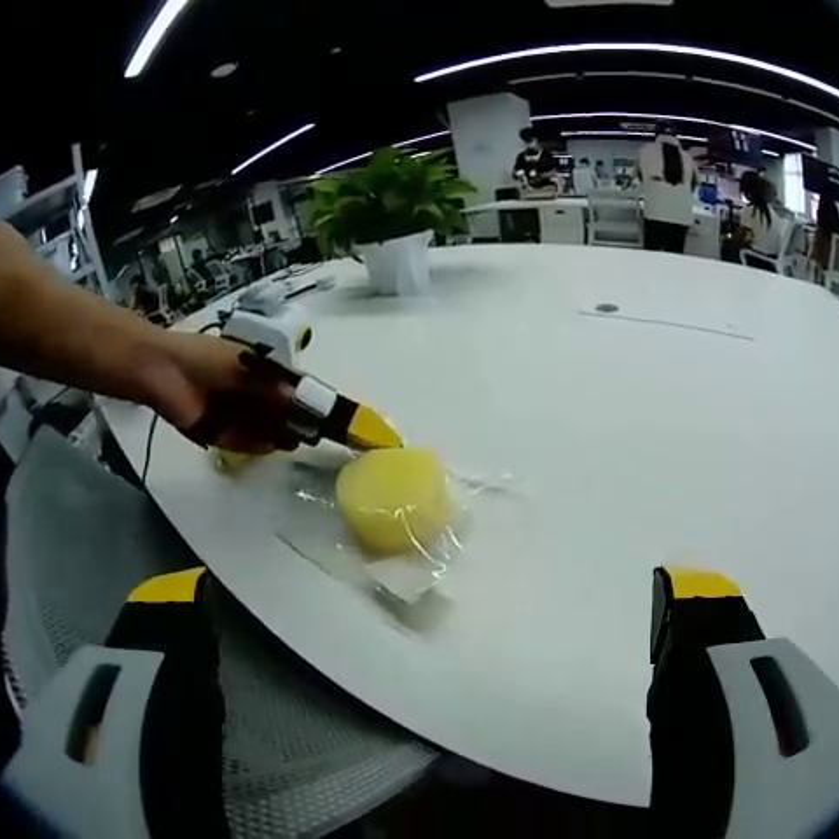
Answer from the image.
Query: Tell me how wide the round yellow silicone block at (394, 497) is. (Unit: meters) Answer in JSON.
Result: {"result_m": 0.074}
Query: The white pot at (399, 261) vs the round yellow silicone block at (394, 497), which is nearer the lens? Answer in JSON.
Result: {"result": "round yellow silicone block"}
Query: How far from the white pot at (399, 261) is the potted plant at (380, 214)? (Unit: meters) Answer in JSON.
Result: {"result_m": 0.112}
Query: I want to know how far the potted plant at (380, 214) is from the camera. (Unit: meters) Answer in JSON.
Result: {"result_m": 0.662}
